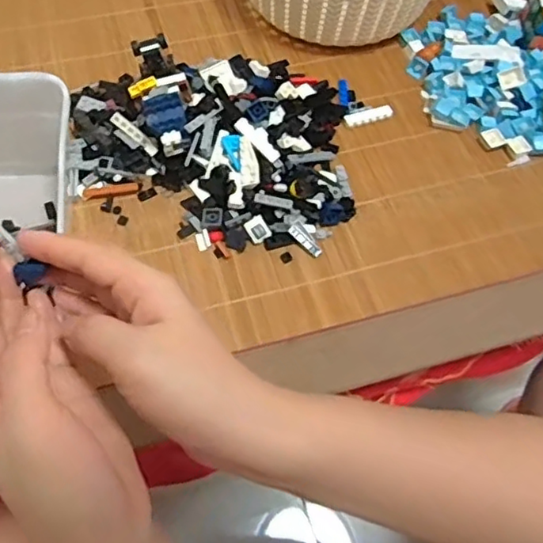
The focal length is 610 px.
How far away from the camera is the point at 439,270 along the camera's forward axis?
20.41 inches

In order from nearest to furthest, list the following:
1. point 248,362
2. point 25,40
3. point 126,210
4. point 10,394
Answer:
1. point 10,394
2. point 248,362
3. point 126,210
4. point 25,40

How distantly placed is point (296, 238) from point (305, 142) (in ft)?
0.293

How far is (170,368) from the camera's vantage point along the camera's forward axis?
27.8 cm

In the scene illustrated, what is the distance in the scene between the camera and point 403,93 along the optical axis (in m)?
0.598

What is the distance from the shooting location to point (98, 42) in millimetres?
594

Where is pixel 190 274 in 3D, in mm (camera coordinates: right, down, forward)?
(-67, 1, 497)

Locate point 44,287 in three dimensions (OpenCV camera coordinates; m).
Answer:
(-0.128, 0.008, 0.340)

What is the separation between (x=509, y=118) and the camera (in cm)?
58.3

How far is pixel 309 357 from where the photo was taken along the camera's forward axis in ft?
1.536

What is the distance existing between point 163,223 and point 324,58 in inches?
9.80

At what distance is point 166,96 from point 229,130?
0.066 meters

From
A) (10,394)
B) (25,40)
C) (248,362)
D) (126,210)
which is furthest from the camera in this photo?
(25,40)

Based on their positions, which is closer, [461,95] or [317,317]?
[317,317]

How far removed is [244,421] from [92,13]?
0.503 metres

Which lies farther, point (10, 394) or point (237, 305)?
point (237, 305)

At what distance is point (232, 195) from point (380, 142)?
6.31 inches

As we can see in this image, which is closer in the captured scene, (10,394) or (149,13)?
(10,394)

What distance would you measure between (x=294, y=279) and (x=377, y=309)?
0.069 m

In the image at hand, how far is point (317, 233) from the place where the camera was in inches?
20.59

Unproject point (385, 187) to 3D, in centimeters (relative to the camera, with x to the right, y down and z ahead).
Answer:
(10.1, -7.8, 55.0)

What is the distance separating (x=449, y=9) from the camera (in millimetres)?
645

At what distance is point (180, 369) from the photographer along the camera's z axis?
279 mm
